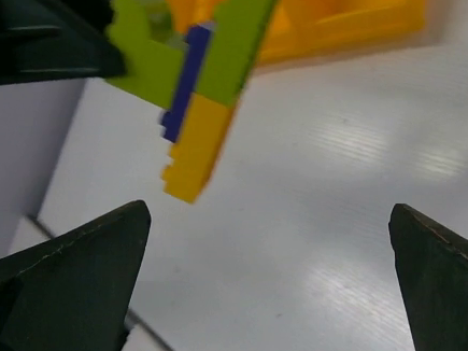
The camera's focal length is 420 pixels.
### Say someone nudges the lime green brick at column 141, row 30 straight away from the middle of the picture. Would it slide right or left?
Left

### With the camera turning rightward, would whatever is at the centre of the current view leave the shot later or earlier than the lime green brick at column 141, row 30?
Later

